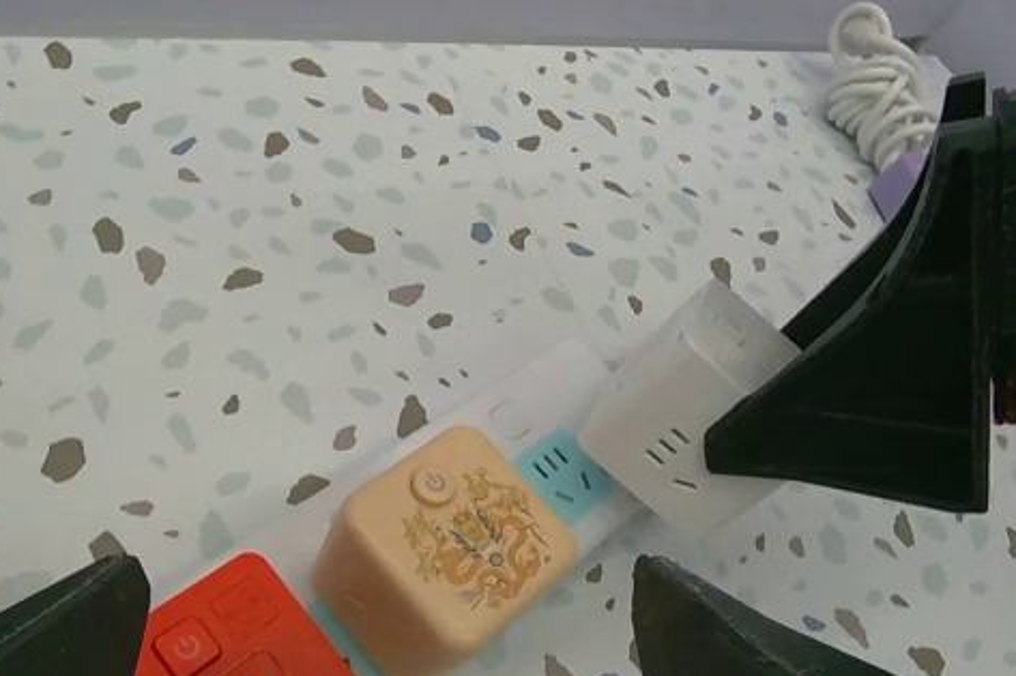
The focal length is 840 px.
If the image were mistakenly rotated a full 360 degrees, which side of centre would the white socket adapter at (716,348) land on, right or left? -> right
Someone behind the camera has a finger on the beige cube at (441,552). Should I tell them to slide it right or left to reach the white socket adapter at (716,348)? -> right
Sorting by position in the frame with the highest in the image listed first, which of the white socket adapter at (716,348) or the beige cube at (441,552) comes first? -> the white socket adapter
